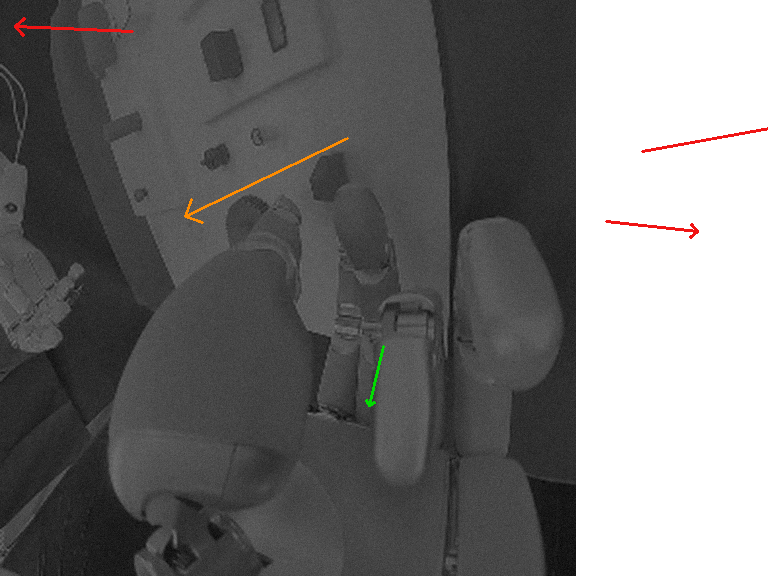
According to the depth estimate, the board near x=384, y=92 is 11cm from the camera.
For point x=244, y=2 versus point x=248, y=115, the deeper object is point x=248, y=115.
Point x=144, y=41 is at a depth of 18cm.
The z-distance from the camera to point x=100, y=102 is 31cm.
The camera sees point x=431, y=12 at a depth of 8cm.
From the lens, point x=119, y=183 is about 39cm away.
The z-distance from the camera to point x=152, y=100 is 21cm.
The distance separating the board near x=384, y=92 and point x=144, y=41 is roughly 22cm.
